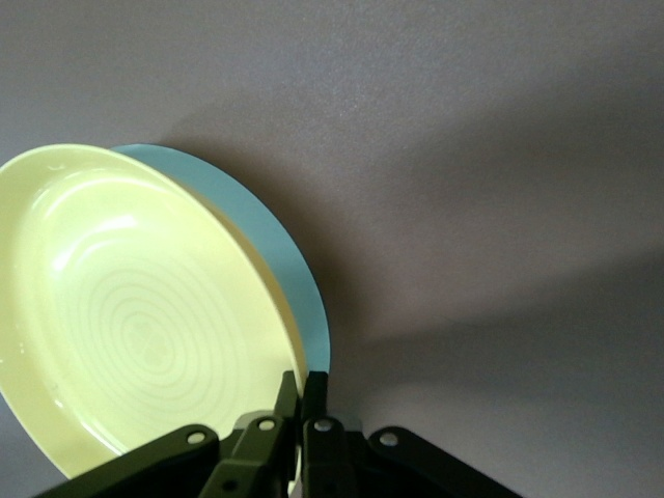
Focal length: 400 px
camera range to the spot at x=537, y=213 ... 14.2 centimeters
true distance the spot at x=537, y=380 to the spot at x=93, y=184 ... 20.6 centimeters
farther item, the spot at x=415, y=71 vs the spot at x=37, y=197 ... the spot at x=37, y=197
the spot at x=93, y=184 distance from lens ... 17.6 centimeters
